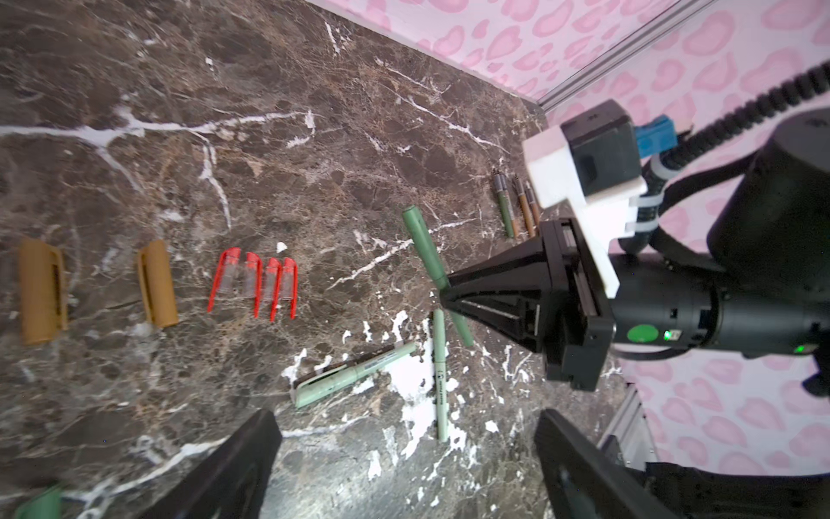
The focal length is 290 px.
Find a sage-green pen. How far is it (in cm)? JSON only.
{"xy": [344, 375], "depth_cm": 27.1}
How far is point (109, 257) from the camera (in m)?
0.200
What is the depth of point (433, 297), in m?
0.376
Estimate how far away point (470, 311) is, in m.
0.223
